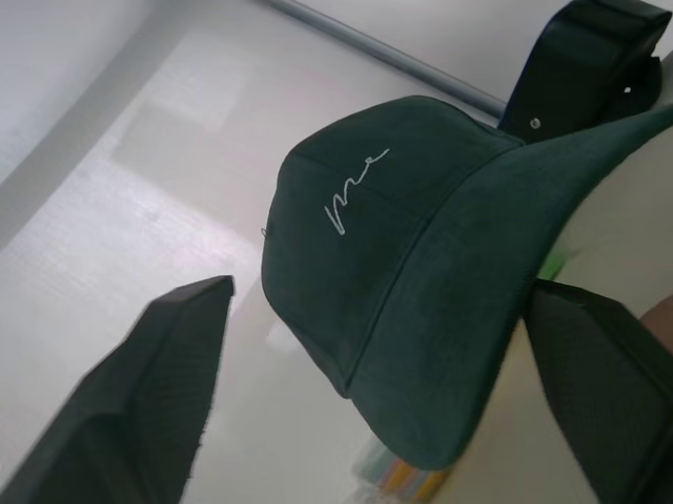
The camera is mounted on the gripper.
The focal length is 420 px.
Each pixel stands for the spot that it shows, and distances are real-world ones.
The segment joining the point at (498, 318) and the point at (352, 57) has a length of 91 cm.
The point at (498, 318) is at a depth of 9 cm.
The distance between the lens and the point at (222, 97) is 84 cm.
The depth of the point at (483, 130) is 18 cm.
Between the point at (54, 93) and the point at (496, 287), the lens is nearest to the point at (496, 287).
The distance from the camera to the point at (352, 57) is 89 cm.
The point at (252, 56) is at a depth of 86 cm.
